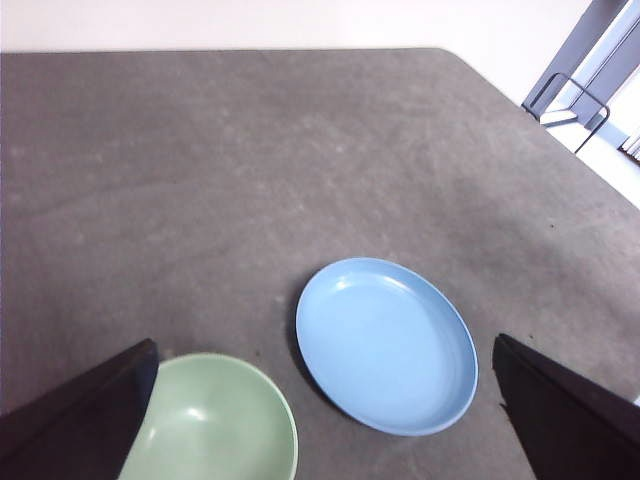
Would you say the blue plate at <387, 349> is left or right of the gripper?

right

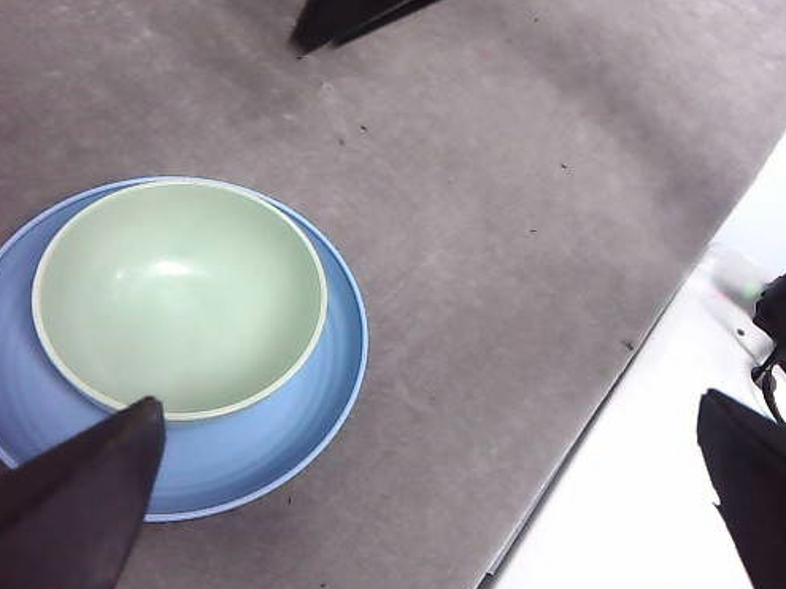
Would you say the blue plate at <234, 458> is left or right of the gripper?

left

